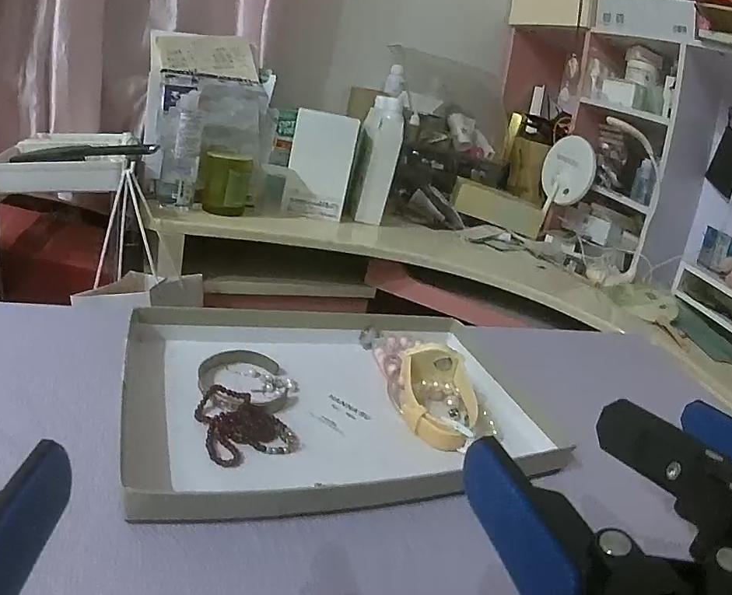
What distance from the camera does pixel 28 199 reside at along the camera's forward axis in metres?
0.68

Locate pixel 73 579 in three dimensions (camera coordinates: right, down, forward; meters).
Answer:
(-0.122, 0.126, 0.154)

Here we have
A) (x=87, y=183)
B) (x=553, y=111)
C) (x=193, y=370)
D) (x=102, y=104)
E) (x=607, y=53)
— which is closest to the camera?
(x=193, y=370)

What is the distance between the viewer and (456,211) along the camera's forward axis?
3.362ft

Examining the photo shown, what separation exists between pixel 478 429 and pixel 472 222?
777 millimetres

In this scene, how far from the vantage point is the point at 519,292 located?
0.78m

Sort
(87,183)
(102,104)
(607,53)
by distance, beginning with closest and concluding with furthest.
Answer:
1. (87,183)
2. (102,104)
3. (607,53)

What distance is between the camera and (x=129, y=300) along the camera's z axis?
563 mm

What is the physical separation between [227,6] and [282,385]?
35.62 inches

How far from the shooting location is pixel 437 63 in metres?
1.10

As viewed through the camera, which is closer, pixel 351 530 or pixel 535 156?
pixel 351 530

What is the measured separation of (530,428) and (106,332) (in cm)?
34.5

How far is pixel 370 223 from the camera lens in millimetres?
881

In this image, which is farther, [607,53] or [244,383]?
[607,53]

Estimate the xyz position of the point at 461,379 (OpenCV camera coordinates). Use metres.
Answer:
(0.071, 0.059, 0.343)

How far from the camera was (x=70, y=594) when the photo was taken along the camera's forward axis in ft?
0.48

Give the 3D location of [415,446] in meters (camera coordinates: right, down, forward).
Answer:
(0.036, 0.099, 0.312)

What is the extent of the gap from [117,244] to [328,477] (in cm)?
49.5

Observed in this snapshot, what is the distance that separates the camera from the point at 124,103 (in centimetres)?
84.3

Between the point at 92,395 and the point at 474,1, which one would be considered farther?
the point at 474,1

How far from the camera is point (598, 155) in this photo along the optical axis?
39.48 inches

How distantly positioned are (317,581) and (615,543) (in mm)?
169

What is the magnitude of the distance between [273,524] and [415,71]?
1.10 meters
